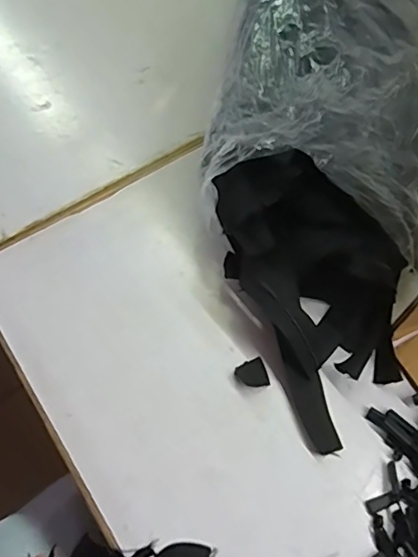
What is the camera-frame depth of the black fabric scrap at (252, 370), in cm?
42.6
